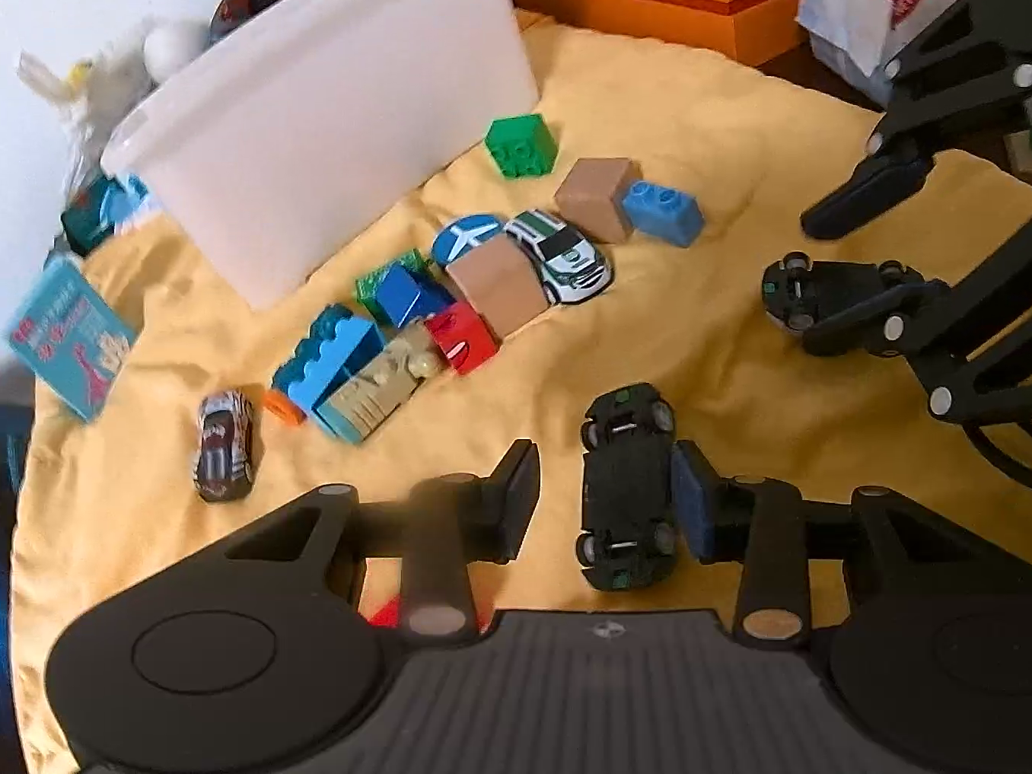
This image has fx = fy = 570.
teleop here, will the brown cube fit between the pads at 2.2 in open? (yes/no)
Answer:
yes
Is the yellow cloth farther from the camera than the striped toy car near 224,455, or is it the other way around?
Answer:
the yellow cloth
Can you see whether the white bin or the small blue brick is farther from the camera?
Answer:
the white bin
The black toy car near 625,508 — depth?
Answer:
5.5 in
Measure the straight-line distance from the black toy car near 625,508 to the white bin near 330,120.
Answer:
9.8 in
Let's figure out how wide the green block is.
Answer:
1.5 in
